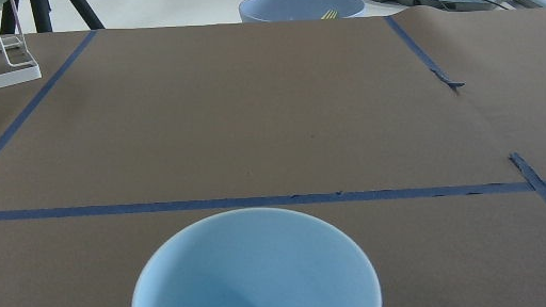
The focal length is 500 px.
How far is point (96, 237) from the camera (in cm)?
30.6
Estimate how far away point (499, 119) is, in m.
0.41
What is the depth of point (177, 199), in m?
0.34
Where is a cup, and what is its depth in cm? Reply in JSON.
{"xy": [280, 269], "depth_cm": 20.4}
